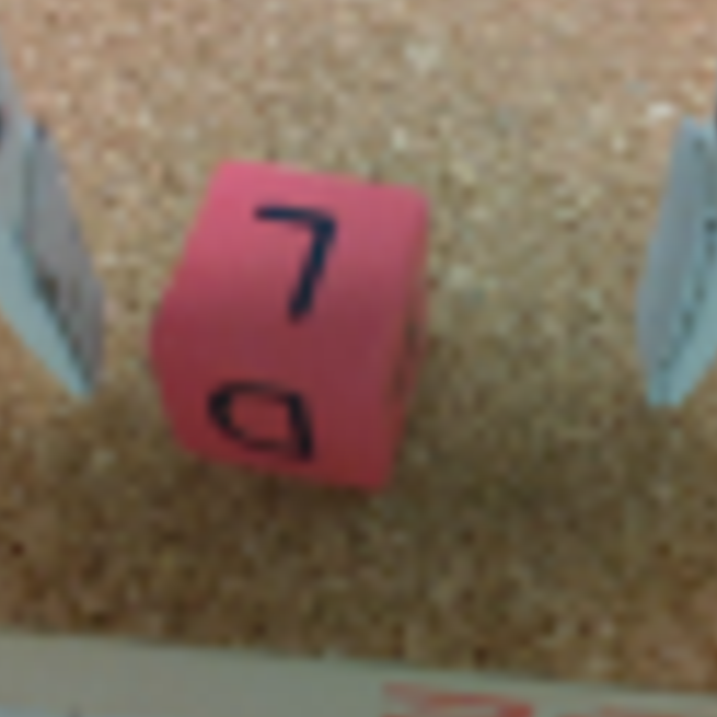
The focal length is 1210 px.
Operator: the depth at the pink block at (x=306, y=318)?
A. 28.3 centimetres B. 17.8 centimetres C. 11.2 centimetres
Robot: B.
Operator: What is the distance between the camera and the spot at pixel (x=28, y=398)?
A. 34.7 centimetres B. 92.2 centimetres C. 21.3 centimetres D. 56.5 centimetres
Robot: C.
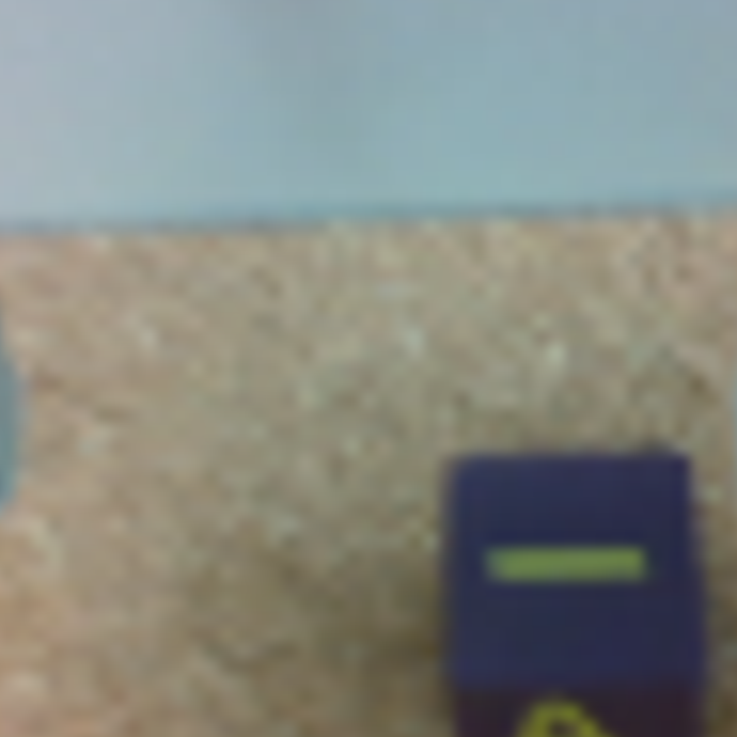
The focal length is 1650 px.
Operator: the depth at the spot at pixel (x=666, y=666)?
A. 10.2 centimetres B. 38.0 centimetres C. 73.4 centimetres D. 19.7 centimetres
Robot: D.
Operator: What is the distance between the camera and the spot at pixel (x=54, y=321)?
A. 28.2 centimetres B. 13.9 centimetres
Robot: A.
